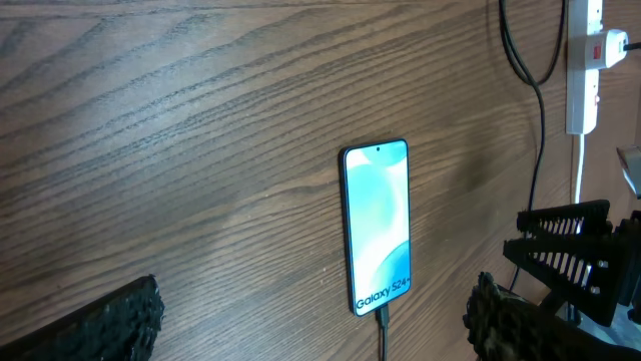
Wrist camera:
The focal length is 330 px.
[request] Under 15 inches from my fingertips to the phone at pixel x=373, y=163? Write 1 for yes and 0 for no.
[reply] 1
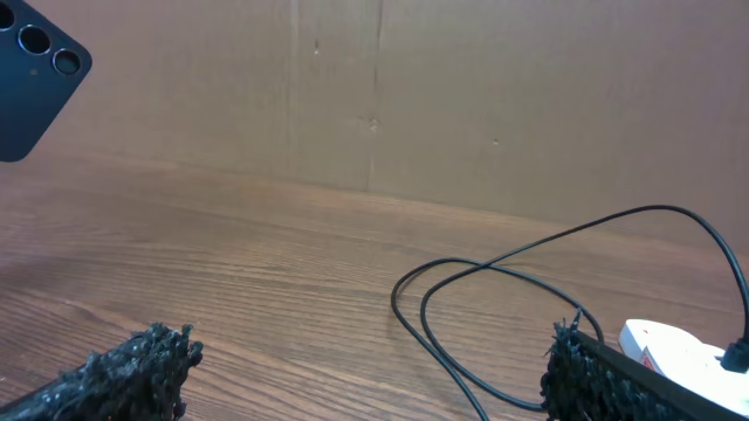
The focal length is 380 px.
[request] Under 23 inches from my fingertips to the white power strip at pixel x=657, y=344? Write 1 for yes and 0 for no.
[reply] 1
